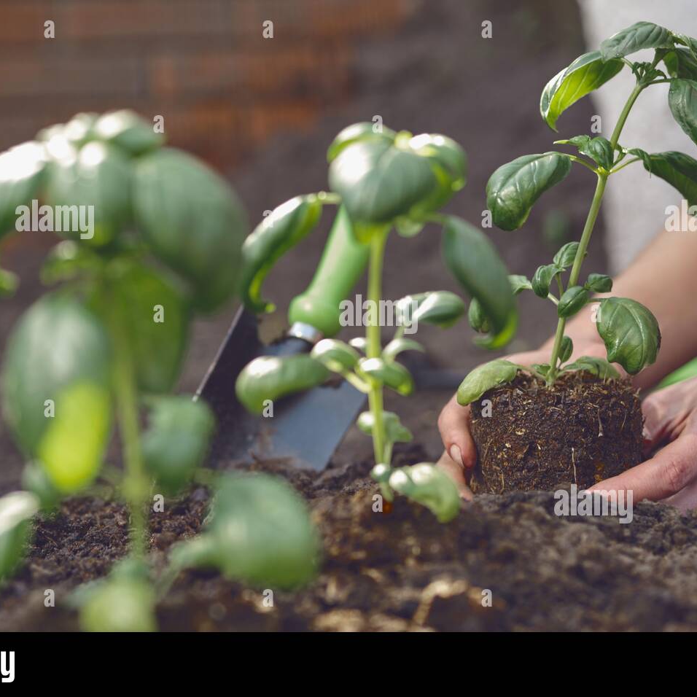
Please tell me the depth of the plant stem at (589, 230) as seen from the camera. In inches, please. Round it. The distance between the lens and the plant stem at (589, 230) is 25 inches.
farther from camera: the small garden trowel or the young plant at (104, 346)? For the small garden trowel versus the young plant at (104, 346), the deeper object is the small garden trowel.
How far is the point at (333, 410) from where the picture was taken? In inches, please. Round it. Looking through the camera, the point at (333, 410) is about 32 inches away.
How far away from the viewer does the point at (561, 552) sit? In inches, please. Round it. In this image, the depth of the point at (561, 552) is roughly 22 inches.
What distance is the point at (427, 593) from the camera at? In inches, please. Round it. The point at (427, 593) sits 21 inches from the camera.
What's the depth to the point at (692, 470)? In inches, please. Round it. The camera is separated from the point at (692, 470) by 26 inches.
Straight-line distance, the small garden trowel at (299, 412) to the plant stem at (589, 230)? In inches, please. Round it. The estimated distance from the plant stem at (589, 230) to the small garden trowel at (299, 412) is 10 inches.
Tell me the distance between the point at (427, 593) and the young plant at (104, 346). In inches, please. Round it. The segment joining the point at (427, 593) and the young plant at (104, 346) has a length of 7 inches.
